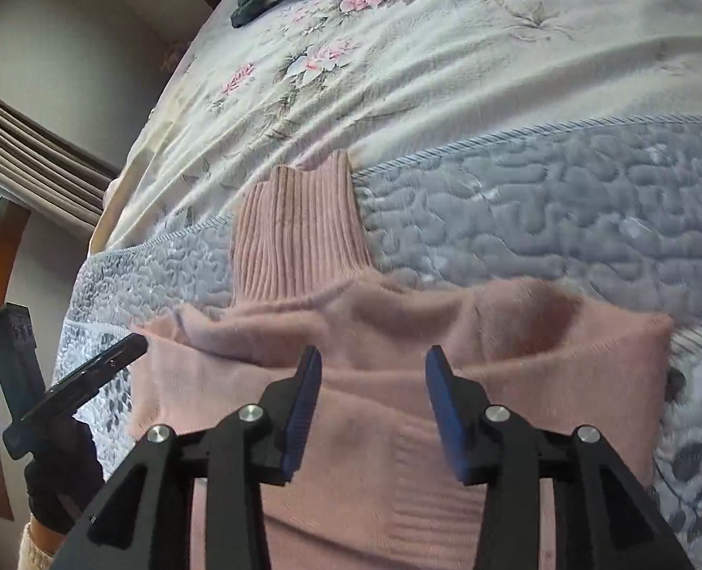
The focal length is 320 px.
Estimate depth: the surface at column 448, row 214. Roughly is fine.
Maybe 21 cm.

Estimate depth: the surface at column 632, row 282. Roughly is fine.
Maybe 12 cm.

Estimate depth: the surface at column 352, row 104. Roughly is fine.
Maybe 30 cm.

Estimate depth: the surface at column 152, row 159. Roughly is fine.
Maybe 55 cm.

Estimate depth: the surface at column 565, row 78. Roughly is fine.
Maybe 17 cm.

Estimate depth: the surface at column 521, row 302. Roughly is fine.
Maybe 14 cm.

